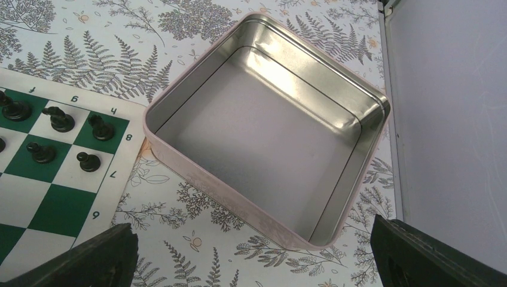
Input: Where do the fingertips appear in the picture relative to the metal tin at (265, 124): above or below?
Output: Below.
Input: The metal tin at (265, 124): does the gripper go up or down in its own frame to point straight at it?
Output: Down.
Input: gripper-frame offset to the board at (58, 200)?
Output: 168 mm left; 60 mm down; 96 mm forward.
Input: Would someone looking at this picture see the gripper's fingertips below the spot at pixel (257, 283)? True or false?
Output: False.
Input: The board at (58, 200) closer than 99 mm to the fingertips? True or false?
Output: False.
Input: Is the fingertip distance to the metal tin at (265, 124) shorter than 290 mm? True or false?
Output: True.
